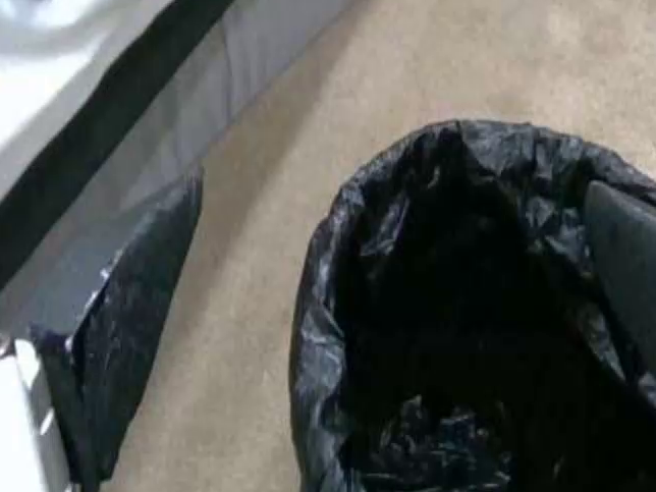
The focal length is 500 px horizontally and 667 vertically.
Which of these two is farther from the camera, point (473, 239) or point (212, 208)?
point (212, 208)

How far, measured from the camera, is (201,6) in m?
0.497

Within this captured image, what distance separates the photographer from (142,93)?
455mm

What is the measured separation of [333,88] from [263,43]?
12.5cm

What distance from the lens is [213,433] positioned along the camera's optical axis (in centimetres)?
53.1

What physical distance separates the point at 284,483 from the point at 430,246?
10.08 inches

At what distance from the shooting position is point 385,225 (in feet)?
1.065

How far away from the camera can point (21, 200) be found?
355 mm

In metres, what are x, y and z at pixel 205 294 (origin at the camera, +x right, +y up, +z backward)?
(-0.146, -0.043, -0.610)

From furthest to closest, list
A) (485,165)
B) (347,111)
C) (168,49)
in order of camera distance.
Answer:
(347,111), (168,49), (485,165)

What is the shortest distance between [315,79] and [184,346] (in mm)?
391

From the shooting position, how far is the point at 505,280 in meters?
0.368

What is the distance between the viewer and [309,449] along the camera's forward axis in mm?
241

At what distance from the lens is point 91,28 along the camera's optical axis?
0.319 metres

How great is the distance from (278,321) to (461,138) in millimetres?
331

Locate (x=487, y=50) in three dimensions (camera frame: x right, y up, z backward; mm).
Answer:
(277, 254, -830)

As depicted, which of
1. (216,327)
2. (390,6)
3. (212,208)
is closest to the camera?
(216,327)

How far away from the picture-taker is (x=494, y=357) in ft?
1.327

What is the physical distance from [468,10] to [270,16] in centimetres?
39.1

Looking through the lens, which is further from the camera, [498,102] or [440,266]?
[498,102]

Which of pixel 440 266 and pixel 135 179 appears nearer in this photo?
pixel 440 266

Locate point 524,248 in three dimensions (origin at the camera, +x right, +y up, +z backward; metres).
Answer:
(0.139, -0.001, -0.345)

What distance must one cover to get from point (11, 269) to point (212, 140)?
1.229 feet
